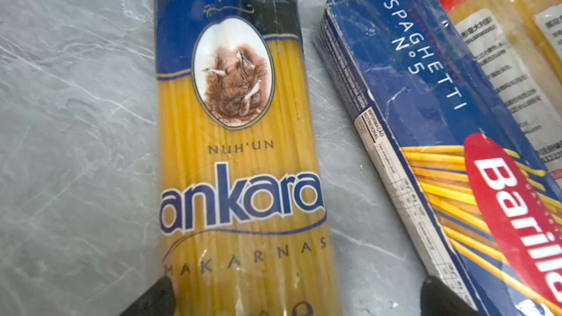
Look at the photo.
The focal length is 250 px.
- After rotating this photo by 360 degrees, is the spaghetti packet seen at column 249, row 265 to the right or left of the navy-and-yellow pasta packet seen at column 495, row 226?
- left
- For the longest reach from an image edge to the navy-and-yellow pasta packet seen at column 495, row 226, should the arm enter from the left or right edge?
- left
